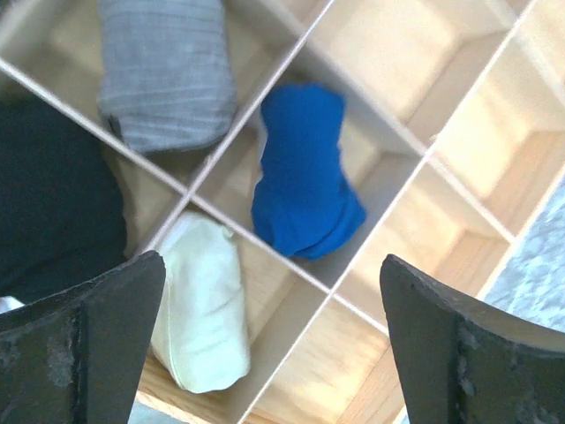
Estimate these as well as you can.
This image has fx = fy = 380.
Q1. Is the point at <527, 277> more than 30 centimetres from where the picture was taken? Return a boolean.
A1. true

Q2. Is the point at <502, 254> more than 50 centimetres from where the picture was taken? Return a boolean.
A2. false

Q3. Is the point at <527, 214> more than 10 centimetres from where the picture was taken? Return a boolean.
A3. true

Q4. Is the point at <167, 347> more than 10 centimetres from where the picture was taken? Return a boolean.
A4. true

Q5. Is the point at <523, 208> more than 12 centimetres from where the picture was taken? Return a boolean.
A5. true

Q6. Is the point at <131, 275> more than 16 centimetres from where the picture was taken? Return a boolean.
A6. false

